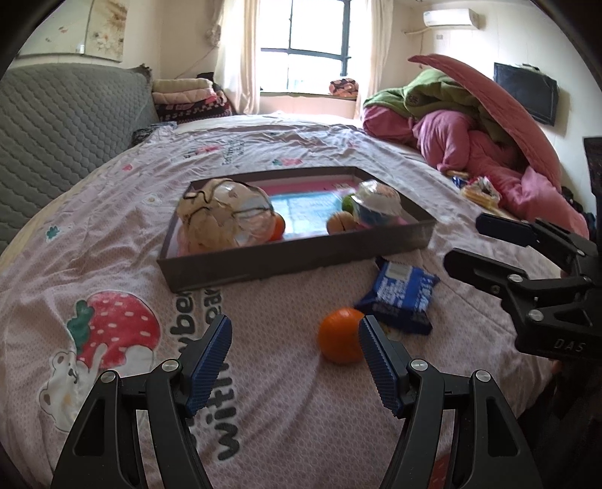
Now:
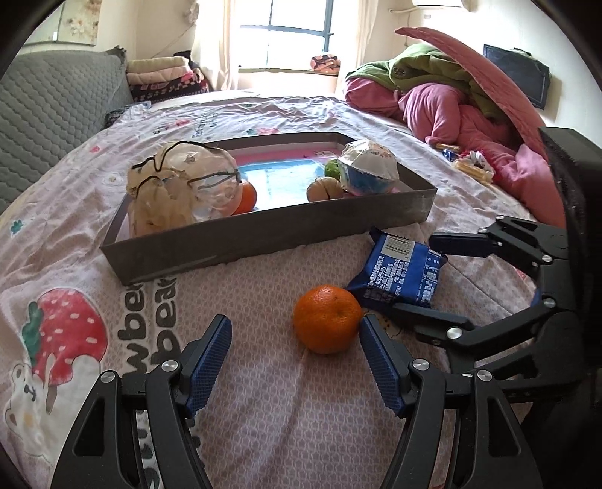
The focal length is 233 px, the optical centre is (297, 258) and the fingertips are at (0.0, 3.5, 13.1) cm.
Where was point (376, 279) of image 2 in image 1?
[382, 295]
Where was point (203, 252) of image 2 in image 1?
[242, 270]
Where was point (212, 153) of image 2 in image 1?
[251, 190]
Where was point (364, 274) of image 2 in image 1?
[372, 291]
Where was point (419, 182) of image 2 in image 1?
[422, 214]
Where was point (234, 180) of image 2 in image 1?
[268, 213]
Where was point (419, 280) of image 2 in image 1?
[416, 295]
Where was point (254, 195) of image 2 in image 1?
[283, 225]
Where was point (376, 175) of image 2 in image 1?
[381, 212]
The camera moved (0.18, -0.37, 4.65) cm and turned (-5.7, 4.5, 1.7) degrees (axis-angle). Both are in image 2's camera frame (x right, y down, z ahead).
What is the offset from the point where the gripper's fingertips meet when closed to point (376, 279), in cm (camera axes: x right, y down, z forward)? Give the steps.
Same point in image 1: (382, 295)
Lens distortion: too large to triangulate
Depth: about 13.8 cm
Right of the camera: about 4.9 cm
Down from the camera: about 1.3 cm
From the fingertips = (right, down, depth) - fingertips = (4.9, 1.3, 13.8) - (0.0, 3.5, 13.1) = (4.9, -2.2, 0.7) cm
Between the fingers? no
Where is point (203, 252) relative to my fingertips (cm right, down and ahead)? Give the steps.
Same point in image 1: (242, 270)
Lens distortion: too large to triangulate
Depth: about 15.3 cm
Right of the camera: about -6.6 cm
Down from the camera: about -0.4 cm
From the fingertips = (right, down, depth) - fingertips = (-6.6, -0.4, 15.3) - (0.0, 3.5, 13.1) = (-6.6, -3.9, 2.2) cm
Between the fingers? no
